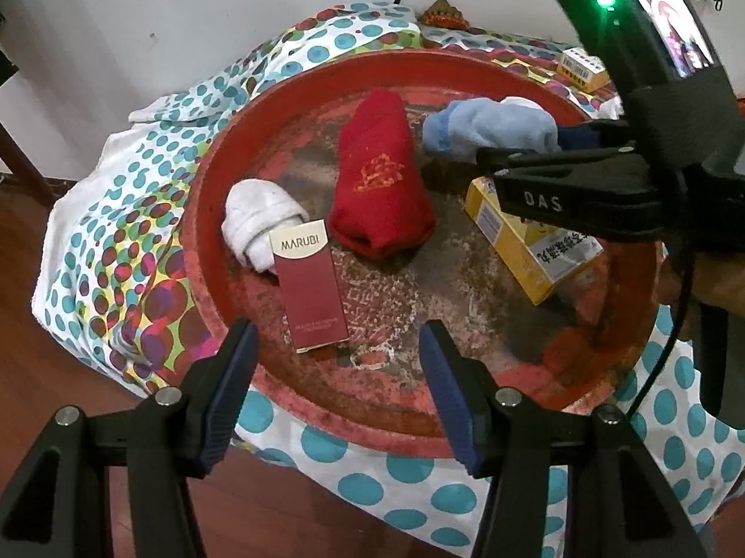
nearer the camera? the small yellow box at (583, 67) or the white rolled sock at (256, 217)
white rolled sock
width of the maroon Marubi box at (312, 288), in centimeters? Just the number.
2.7
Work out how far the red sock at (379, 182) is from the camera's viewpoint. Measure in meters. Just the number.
0.198
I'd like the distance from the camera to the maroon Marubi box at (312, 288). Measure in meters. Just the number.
0.174
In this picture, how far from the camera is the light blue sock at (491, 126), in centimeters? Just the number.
19.2
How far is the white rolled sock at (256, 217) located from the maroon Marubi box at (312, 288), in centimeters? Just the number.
6.2
